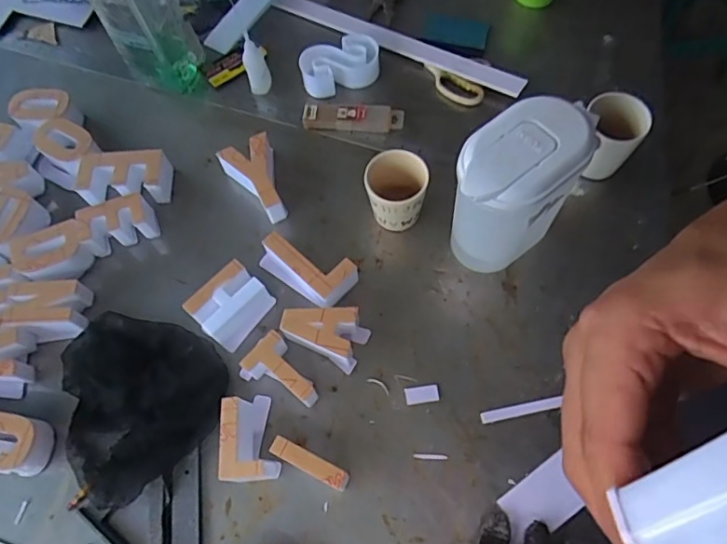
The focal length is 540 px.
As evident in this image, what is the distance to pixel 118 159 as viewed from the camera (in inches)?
28.74

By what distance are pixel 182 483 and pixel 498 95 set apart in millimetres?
652

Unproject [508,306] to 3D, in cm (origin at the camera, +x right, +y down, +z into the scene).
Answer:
(17.2, 4.1, 64.6)

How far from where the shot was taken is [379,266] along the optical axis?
27.03 inches

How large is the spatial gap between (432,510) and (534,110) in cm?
42.2

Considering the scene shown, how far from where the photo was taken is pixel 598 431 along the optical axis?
0.18 meters

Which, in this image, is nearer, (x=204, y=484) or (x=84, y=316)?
(x=204, y=484)

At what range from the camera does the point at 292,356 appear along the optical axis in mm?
651

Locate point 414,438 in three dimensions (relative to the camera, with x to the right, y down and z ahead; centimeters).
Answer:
(5.6, 18.2, 59.7)

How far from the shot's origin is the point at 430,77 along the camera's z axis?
0.81 metres

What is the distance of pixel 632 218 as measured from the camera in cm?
69.3

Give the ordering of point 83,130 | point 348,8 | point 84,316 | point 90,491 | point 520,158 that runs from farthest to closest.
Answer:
point 348,8 > point 83,130 > point 84,316 > point 90,491 > point 520,158

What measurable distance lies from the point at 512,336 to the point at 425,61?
1.420 ft

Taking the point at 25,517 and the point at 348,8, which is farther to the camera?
the point at 348,8

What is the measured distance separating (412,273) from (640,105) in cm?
33.5

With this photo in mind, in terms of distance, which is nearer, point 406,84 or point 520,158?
point 520,158

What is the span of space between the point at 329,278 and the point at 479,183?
213mm

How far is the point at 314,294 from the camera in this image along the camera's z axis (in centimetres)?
63.9

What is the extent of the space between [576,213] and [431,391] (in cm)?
30.3

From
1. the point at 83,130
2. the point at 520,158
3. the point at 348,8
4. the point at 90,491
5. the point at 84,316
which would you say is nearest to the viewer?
the point at 520,158

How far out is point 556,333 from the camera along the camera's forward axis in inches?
24.75

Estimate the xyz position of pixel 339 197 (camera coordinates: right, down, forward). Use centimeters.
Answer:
(-3.2, -10.1, 73.3)

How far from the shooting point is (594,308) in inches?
7.65
